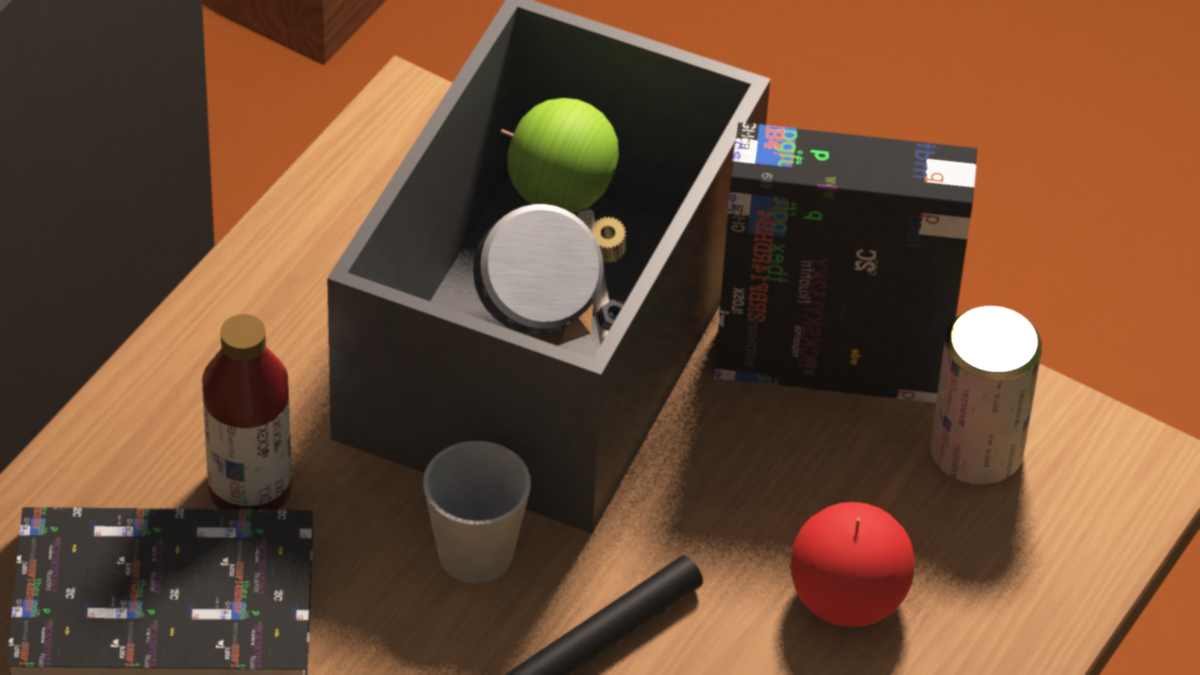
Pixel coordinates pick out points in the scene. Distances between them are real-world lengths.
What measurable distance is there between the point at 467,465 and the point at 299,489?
0.436 feet

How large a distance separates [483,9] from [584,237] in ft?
5.386

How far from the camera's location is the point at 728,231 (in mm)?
2923

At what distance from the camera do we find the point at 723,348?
3015 mm

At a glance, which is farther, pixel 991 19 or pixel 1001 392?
pixel 991 19

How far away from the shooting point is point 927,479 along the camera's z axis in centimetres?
298.8

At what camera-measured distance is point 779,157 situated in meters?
2.896

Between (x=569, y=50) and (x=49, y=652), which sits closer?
(x=49, y=652)

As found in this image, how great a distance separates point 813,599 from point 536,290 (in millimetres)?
279

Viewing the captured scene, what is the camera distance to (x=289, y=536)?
2.903 metres

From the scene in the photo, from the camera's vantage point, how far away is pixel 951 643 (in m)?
2.895

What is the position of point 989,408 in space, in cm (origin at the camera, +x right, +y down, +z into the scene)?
(26.6, 4.8, 291.7)

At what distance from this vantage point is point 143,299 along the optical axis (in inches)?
137.54

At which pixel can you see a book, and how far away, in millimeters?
(161, 592), 2868 millimeters

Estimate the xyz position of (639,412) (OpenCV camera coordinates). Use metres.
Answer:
(0.028, 0.052, 2.960)

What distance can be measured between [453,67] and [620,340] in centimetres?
165.3

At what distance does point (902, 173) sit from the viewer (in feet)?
9.480

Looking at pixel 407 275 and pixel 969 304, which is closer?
pixel 407 275
